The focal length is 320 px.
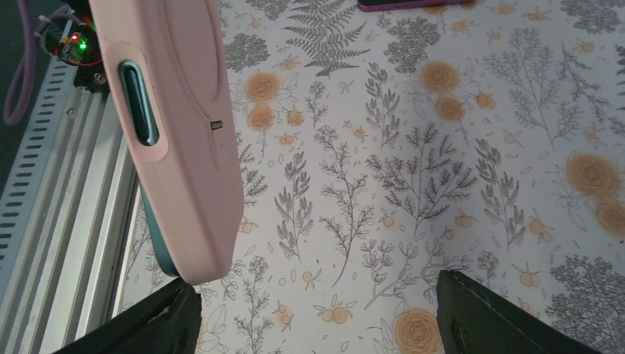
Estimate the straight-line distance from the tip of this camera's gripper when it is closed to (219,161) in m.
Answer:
0.057

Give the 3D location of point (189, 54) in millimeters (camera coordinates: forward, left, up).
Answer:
(94, 37, 38)

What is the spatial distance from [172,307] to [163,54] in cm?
6.4

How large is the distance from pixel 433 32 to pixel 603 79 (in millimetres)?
181

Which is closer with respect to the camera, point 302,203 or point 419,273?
point 419,273

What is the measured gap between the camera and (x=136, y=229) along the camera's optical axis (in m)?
0.313

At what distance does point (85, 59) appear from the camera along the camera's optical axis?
0.375m

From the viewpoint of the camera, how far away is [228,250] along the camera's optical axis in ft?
0.331

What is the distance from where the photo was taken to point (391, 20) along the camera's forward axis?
37.7 centimetres

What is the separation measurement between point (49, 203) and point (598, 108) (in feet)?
1.870

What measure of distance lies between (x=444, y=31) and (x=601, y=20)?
17.1 cm

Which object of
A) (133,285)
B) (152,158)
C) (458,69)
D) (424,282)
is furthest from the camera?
(458,69)

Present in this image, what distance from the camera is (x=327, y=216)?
300mm

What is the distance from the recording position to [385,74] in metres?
0.351

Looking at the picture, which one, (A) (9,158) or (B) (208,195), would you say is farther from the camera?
(A) (9,158)

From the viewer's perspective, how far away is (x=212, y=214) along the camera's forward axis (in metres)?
0.094

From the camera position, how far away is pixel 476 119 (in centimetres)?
32.2

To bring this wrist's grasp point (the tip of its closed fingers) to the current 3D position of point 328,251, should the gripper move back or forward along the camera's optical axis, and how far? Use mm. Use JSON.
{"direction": "forward", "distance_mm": 193}

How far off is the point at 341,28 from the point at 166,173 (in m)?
0.359

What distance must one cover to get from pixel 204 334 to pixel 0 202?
10.47 inches

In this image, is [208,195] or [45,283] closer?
[208,195]

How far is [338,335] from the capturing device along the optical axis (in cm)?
26.4

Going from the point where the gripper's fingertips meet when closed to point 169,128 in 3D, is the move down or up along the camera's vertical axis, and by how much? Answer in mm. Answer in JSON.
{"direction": "up", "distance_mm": 46}

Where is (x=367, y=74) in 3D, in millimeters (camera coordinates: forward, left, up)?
(353, -60, 117)

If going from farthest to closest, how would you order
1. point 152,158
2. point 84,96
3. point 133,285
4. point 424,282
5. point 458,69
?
1. point 84,96
2. point 458,69
3. point 133,285
4. point 424,282
5. point 152,158

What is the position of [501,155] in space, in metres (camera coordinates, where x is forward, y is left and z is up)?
(0.306, -0.183, 0.023)

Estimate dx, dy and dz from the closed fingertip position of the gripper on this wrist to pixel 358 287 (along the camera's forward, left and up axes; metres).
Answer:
(0.180, -0.037, -0.060)
